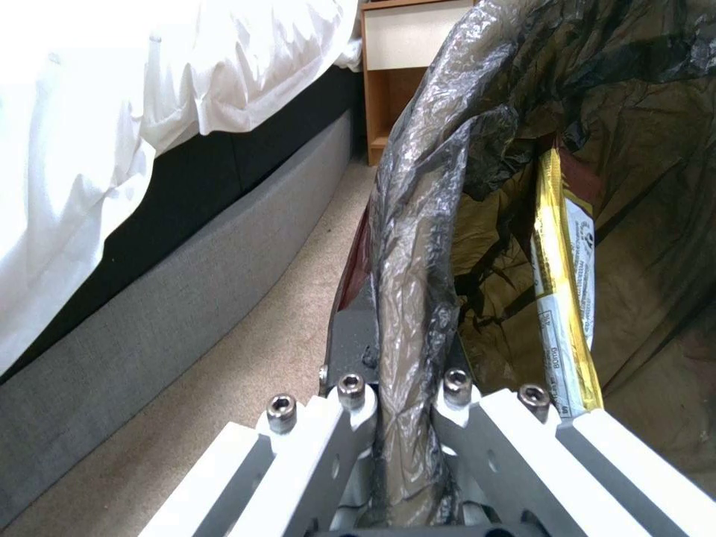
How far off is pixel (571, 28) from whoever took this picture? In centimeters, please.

around 14.2 cm

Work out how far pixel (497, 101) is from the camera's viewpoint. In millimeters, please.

around 136 mm

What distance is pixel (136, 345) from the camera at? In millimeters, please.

around 585 mm

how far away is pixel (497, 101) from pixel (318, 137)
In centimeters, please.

around 98.2 cm

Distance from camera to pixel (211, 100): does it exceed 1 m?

no

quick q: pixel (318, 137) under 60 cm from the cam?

no

